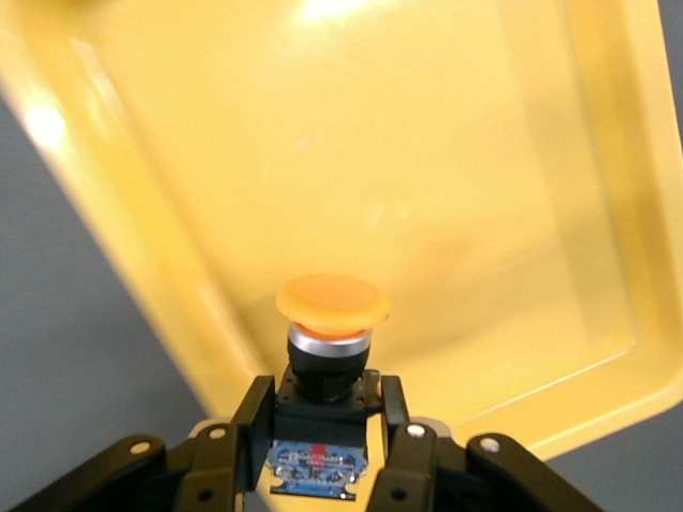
Find a yellow-capped button. Give the pixel, then the depth in millimetres. If it isn't there, say 'NOT_FOUND'.

(333, 303), 141mm

How far into the scene is the point at (476, 147), counting from the camera (millimetres)?

The image puts the point at (476, 147) at a depth of 218mm.

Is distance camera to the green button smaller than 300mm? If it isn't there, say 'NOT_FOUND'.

NOT_FOUND

